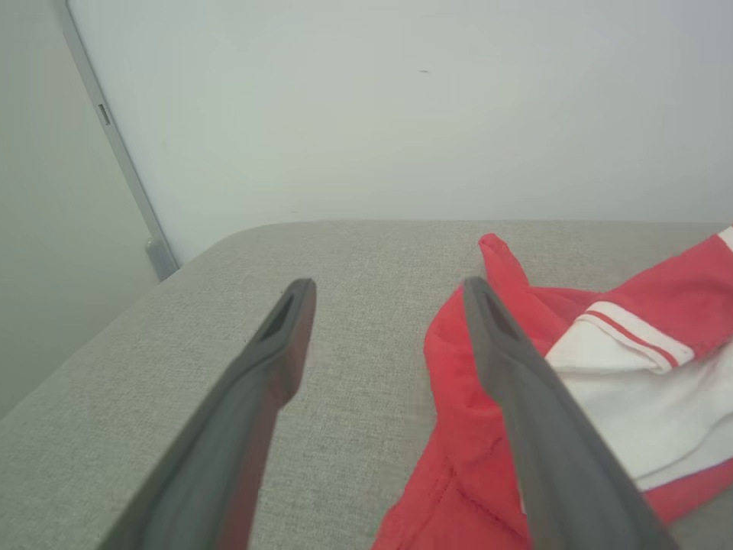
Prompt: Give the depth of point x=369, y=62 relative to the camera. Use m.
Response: Point x=369, y=62 sits about 0.558 m away.

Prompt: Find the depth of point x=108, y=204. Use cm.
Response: The depth is 75.2 cm.

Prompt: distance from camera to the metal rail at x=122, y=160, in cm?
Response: Roughly 76.5 cm from the viewpoint.

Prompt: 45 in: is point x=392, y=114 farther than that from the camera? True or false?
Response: false

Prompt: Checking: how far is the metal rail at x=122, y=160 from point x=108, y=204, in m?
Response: ~0.093 m

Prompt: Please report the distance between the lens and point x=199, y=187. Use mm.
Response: It's roughly 777 mm from the lens.

